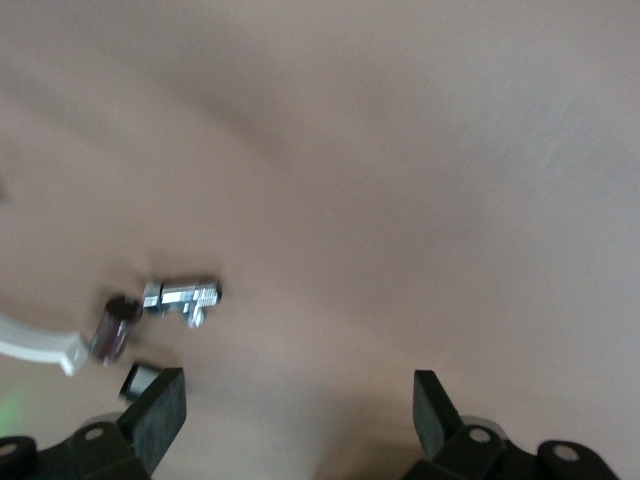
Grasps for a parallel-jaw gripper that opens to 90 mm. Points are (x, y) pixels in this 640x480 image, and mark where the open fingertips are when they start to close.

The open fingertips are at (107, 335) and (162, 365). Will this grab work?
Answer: No

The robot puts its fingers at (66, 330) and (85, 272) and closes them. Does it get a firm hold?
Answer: No

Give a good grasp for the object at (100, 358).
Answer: [[90, 312], [146, 333]]

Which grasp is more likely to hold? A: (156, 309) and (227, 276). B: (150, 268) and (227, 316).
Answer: A

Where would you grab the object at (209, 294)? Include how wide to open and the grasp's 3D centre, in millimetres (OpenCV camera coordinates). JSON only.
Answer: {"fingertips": [[178, 264], [197, 331]], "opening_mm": 75, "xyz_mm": [-112, 46, 321]}

